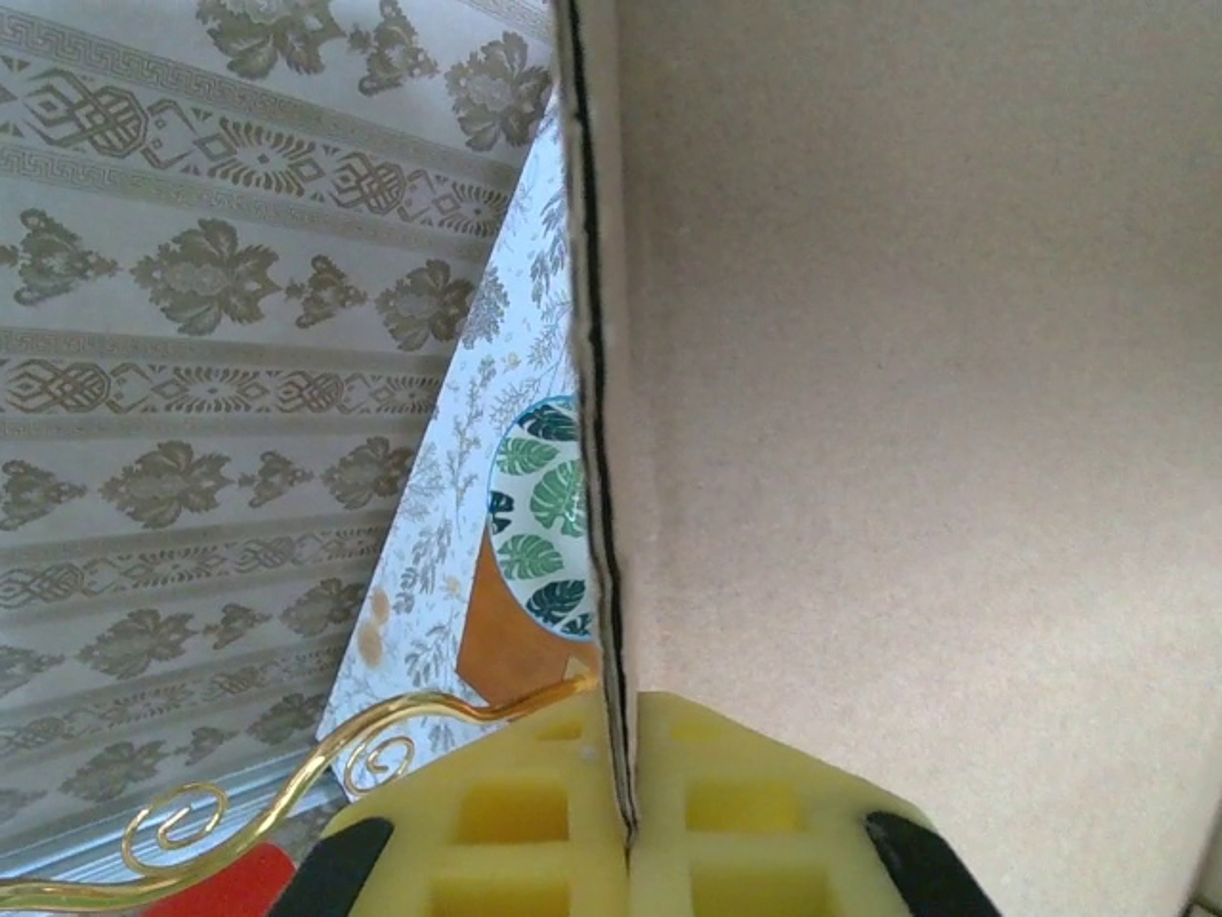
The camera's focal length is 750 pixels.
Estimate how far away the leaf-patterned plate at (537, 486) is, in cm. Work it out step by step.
Physical size ≈ 11.5 cm
Edge pixels: (529, 407), (545, 627)
Size in pixels = √((545 − 529)² + (627 − 407)²) = 221 px
Depth = focal length × physical size ÷ size in pixels = 750 × 11.5 ÷ 221 = 39.0 cm
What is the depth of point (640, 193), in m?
0.090
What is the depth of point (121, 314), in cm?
38.3
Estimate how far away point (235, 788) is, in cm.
67.2
